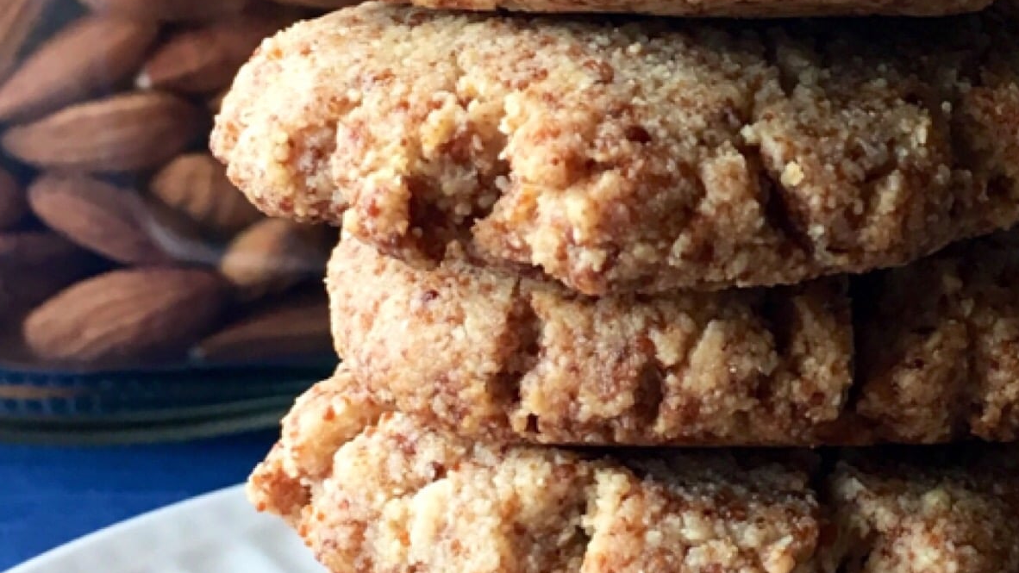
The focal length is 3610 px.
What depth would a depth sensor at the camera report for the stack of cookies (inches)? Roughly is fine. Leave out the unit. 10
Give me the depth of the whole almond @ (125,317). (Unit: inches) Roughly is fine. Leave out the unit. 15
